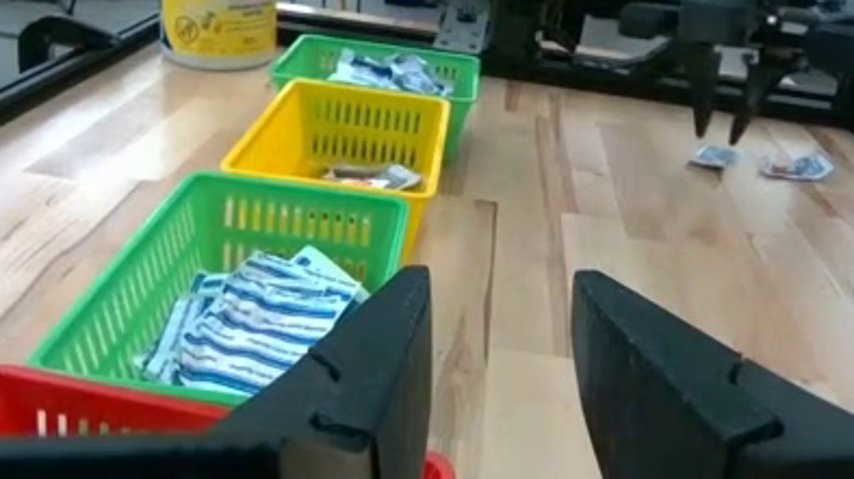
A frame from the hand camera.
<question>What is the fingertip distance to the red plastic bin near (27,415)?
A: 20.1 cm
B: 4.2 cm
C: 9.2 cm
D: 43.9 cm</question>
<answer>A</answer>
